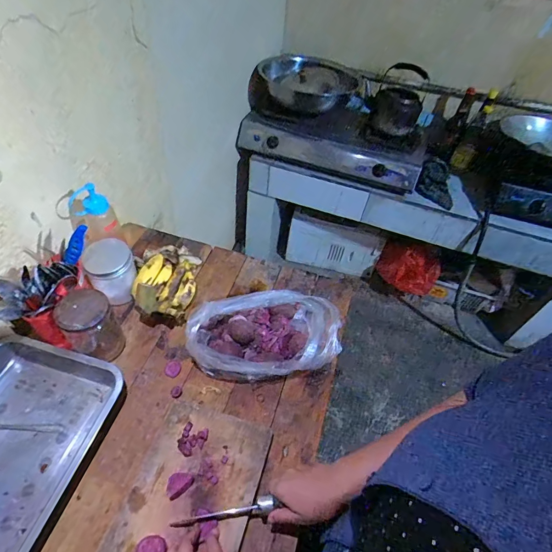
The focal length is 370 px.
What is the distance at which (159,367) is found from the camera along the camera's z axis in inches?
26.90

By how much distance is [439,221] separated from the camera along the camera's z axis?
1.38 metres

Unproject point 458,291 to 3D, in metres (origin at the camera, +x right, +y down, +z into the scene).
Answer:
(0.851, 0.074, 1.715)

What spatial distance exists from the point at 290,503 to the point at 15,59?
29.28 inches

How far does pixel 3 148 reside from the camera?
0.56 meters

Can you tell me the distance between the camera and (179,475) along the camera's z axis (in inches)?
21.77

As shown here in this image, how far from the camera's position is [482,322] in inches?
68.70

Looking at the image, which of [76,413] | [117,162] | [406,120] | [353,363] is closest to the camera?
[76,413]

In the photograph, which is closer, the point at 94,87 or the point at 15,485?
the point at 15,485

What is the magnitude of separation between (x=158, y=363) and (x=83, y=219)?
32.9cm

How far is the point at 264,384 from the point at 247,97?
1169 millimetres

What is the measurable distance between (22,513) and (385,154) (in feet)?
4.63

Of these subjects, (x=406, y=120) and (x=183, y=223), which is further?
(x=183, y=223)

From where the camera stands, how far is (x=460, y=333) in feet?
5.76

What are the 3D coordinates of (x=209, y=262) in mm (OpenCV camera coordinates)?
(-152, -31, 839)

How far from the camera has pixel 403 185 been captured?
136.0cm

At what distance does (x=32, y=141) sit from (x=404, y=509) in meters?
0.72

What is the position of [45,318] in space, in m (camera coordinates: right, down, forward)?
(-0.376, 0.069, 0.600)

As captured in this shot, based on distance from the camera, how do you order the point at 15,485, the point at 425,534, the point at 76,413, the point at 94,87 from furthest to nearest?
the point at 94,87
the point at 76,413
the point at 15,485
the point at 425,534

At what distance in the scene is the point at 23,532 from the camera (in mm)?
503

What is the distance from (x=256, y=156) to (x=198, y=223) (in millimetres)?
540

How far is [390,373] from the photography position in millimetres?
1577

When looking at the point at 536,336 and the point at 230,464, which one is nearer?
the point at 230,464
